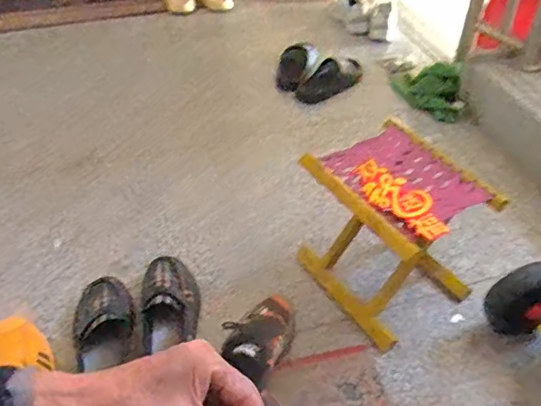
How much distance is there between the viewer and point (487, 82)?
135.7cm

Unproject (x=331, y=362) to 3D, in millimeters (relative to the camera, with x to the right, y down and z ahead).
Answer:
(106, 276, 896)

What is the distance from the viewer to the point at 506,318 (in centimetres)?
89.2

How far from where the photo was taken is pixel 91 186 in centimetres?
124.3

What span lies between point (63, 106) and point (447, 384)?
1183 millimetres

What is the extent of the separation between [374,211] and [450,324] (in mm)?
305

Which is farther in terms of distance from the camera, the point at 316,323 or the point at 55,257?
the point at 55,257

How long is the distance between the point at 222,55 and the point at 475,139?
0.85 m

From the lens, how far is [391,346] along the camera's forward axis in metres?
0.91

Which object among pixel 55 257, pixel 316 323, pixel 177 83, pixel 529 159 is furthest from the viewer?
pixel 177 83

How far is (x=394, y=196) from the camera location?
2.643 ft

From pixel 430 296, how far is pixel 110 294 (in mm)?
598

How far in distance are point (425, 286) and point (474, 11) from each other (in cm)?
83.2

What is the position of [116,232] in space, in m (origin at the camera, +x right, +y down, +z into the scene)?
(-0.325, 0.063, 1.122)

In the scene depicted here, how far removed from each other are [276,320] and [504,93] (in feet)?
2.89

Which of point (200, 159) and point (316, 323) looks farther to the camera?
point (200, 159)

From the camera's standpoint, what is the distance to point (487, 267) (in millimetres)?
1032

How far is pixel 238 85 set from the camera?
1586mm

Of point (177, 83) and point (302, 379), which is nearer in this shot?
point (302, 379)

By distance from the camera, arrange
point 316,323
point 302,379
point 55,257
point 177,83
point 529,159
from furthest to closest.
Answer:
point 177,83 → point 529,159 → point 55,257 → point 316,323 → point 302,379

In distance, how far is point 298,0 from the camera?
189.0cm

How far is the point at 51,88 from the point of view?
58.40 inches

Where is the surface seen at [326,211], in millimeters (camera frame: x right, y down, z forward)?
(127, 19, 1160)
